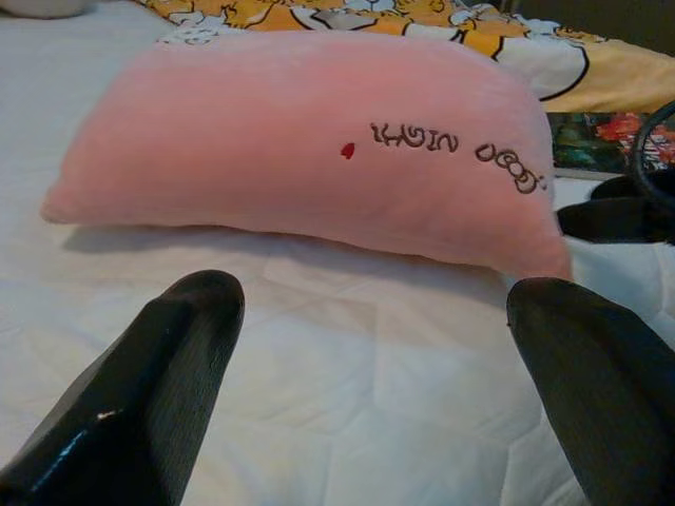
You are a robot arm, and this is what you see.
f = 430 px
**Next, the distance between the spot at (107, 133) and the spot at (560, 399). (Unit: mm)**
323 mm.

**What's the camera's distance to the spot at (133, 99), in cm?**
30.5 cm.

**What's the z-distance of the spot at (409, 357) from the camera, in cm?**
27.6 cm.

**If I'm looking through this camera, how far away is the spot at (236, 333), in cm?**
9.9 cm.

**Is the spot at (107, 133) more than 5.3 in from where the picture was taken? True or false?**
True.

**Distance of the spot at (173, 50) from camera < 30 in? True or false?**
True.

